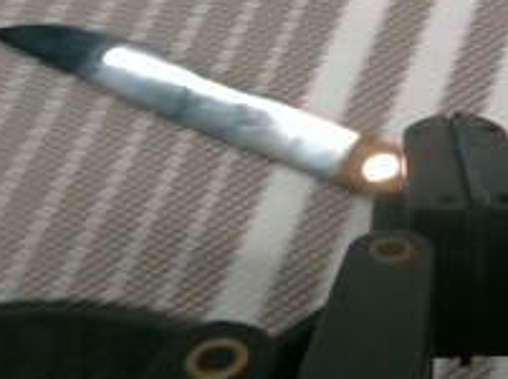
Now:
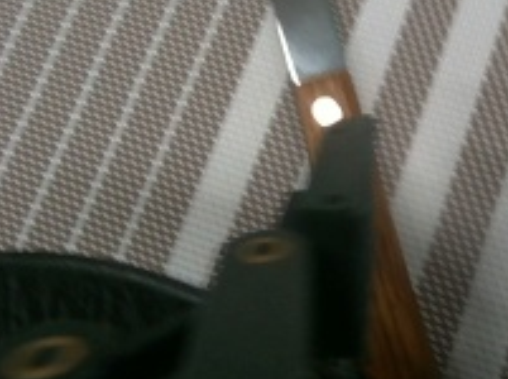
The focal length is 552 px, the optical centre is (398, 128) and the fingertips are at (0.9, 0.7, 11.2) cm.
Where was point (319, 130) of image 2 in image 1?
[372, 184]
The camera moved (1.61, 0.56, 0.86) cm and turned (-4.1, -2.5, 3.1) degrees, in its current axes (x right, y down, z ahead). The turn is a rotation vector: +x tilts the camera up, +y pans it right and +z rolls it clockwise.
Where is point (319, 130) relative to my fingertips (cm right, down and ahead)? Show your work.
In image 1: (372, 184)
Lens distortion: small
Corrected for the turn = (372, 184) rotated by (4.1, 2.5, -3.1) degrees = (398, 145)
Disparity in x = 398 - 319 = 79 px
Pixels from centre = 398 - 398 = 0 px
Depth = (focal length * move right - pixels from centre * move ahead) / disparity = (552 * 1.61 - 0 * 0.86) / 79 = (888.72 - 0) / 79 = 888.72 / 79 = 11.2 cm
Right of the camera = (x - centre x) * depth / focal length = (319 - 398) * 11.2 / 552 = -1.6 cm
Down from the camera = (y - centre y) * depth / focal length = (130 - 128) * 11.2 / 552 = 0.0 cm
Offset = (right, down, depth) - fingertips = (-1.6, 0.0, 11.2) - (0.9, 0.7, 11.2) = (-2.5, -0.7, 0.0) cm
Between the fingers? maybe
